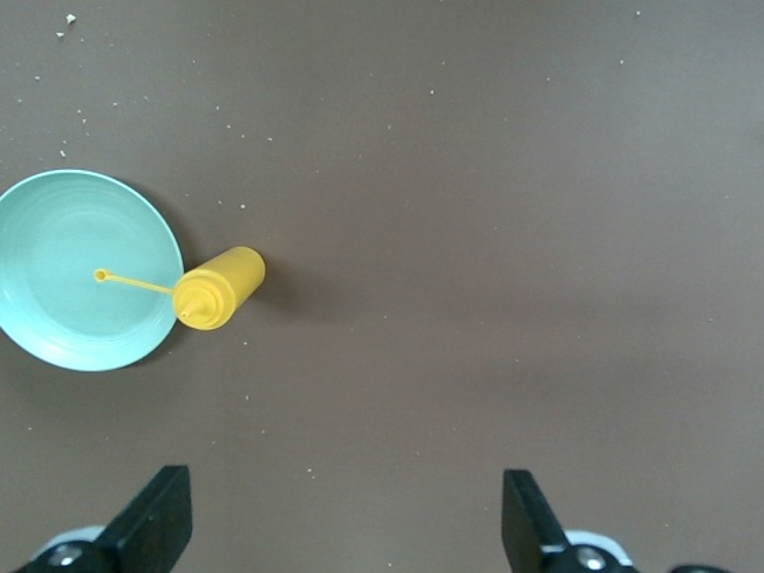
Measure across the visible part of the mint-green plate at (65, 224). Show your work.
True span ≈ 19.8 cm
Opposite edges: (61, 367), (94, 172)
Apparent span = √((94 - 61)² + (367 - 172)²) = 198 px
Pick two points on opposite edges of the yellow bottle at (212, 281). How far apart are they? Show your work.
True span ≈ 4.2 cm
Opposite edges: (197, 267), (239, 305)
Apparent span = √((239 - 197)² + (305 - 267)²) = 57 px
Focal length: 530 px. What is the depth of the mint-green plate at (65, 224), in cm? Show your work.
Depth = focal length · true span / apparent span = 530 · 19.8 / 198 = 53.0 cm
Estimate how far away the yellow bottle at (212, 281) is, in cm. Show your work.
Depth = focal length · true span / apparent span = 530 · 4.2 / 57 = 39.1 cm
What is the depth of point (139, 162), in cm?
51.3
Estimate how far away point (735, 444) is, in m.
0.596
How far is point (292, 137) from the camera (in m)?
0.513
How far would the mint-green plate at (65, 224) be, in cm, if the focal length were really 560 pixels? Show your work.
Depth = focal length · true span / apparent span = 560 · 19.8 / 198 = 56.0 cm
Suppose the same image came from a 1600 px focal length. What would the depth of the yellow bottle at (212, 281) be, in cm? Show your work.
Depth = focal length · true span / apparent span = 1600 · 4.2 / 57 = 117.9 cm
